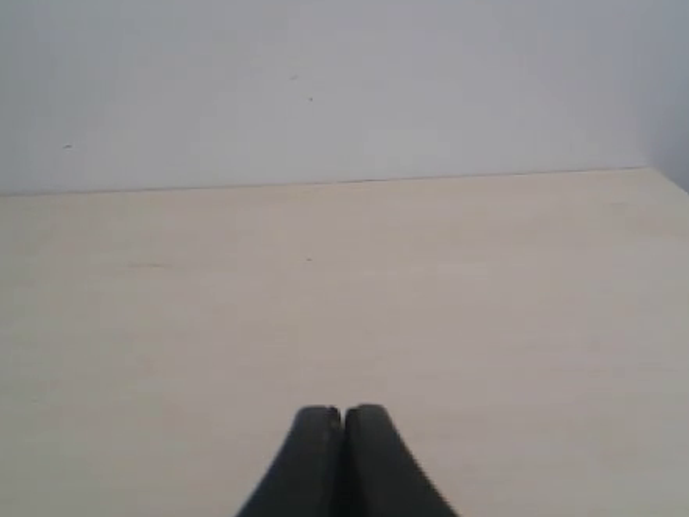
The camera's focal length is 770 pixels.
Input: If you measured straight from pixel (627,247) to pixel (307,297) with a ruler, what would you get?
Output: 25.7 cm
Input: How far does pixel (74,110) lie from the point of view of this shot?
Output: 63.7 cm
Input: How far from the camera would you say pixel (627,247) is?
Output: 60.1 cm
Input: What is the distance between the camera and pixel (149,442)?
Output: 40.2 cm
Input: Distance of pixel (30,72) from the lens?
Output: 61.5 cm
